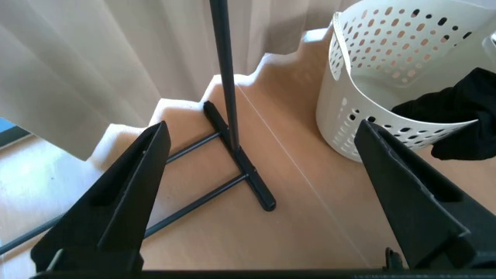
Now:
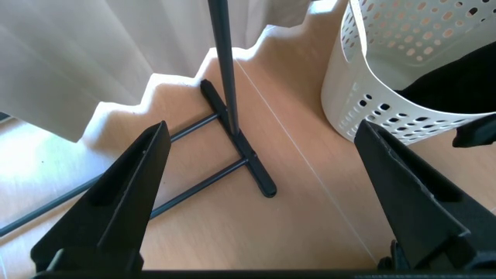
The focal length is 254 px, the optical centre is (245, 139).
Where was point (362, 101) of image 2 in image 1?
[351, 116]
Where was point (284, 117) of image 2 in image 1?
[282, 135]
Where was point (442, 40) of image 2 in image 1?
[422, 64]
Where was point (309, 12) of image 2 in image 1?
[303, 41]
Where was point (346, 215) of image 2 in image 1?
[344, 227]
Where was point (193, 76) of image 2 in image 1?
[198, 100]
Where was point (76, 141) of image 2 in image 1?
[85, 159]
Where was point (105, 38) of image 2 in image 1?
[119, 63]
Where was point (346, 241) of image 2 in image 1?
[345, 254]
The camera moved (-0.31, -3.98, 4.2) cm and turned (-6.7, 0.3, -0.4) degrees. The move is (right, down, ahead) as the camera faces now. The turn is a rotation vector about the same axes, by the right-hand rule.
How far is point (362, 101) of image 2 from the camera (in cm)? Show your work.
Match in image 1: (351, 116)
Lens distortion: small
Without the rotation = (351, 116) rotated by (6.7, -0.3, 0.4) degrees = (352, 86)
Shift in y = 86 - 101 = -15 px
Pixels from centre = 86 - 139 = -53 px
Depth = (focal length × move down - pixels from centre × move ahead) / shift = (254 × (-3.98) - (-53) × 4.2) / (-15) = (-1010.92 - (-222.6)) / (-15) = -788.32 / (-15) = 52.6 cm
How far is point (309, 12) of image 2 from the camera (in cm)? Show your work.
Match in image 1: (303, 41)
Lens distortion: small
Without the rotation = (303, 41) rotated by (6.7, -0.3, 0.4) degrees = (306, 6)
Shift in y = 6 - 12 = -6 px, too small to triangulate
Depth by eye ≈ 89.7 cm
